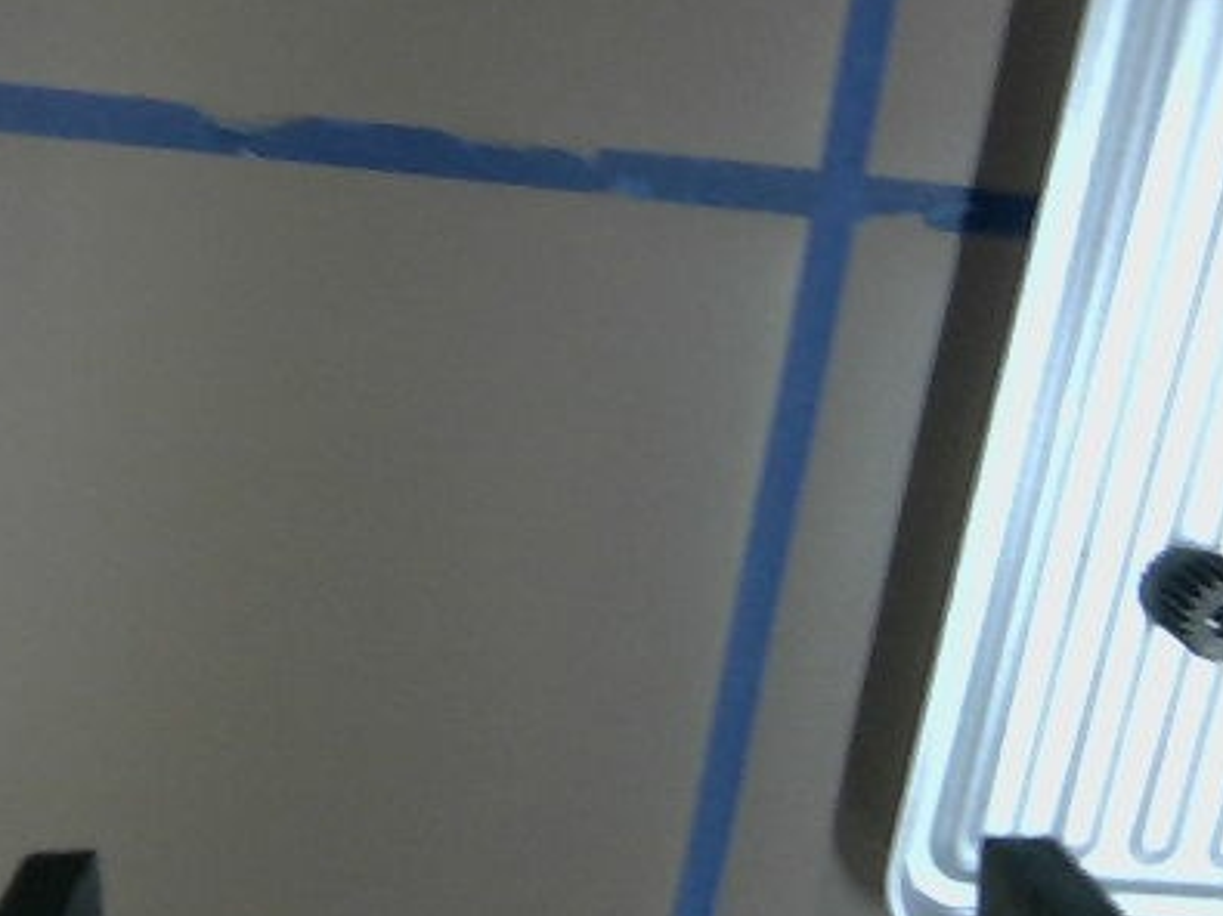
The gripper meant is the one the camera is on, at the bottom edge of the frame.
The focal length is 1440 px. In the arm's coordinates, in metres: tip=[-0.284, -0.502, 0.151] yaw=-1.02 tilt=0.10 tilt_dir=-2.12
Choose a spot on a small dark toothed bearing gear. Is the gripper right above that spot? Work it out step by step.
Small dark toothed bearing gear: pixel (1199, 592)
Spot straight below the gripper: (446, 479)
Error right in the picture ≈ 0.166 m
Error up in the picture ≈ -0.029 m
Picture right, in the arm's axes = (cos(yaw), sin(yaw)) = (cos(-1.02), sin(-1.02)) = (0.523, -0.852)
Picture up, in the arm's axes = (-sin(yaw), cos(yaw)) = (0.852, 0.523)
Move = error right × picture right + error up × picture up = 0.166 × (0.523, -0.852) + (-0.029) × (0.852, 0.523) = (0.062, -0.157) m
Target = tip + move = (-0.284, -0.502) + (0.062, -0.157) = (-0.222, -0.659) m
Distance to move = √(0.062² + (-0.157)²) = 0.169 m
Lined up (within 0.02 m)? 0.169 ≥ 0.02, so no
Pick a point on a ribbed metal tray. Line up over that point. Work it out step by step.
Ribbed metal tray: pixel (1205, 372)
Spot straight below the gripper: (446, 479)
Error right in the picture ≈ 0.167 m
Error up in the picture ≈ 0.018 m
Picture right, in the arm's axes = (cos(yaw), sin(yaw)) = (cos(-1.02), sin(-1.02)) = (0.523, -0.852)
Picture up, in the arm's axes = (-sin(yaw), cos(yaw)) = (0.852, 0.523)
Move = error right × picture right + error up × picture up = 0.167 × (0.523, -0.852) + 0.018 × (0.852, 0.523) = (0.103, -0.133) m
Target = tip + move = (-0.284, -0.502) + (0.103, -0.133) = (-0.181, -0.635) m
Distance to move = √(0.103² + (-0.133)²) = 0.168 m
Lined up before moving (within 0.02 m)? 0.168 ≥ 0.02, so no
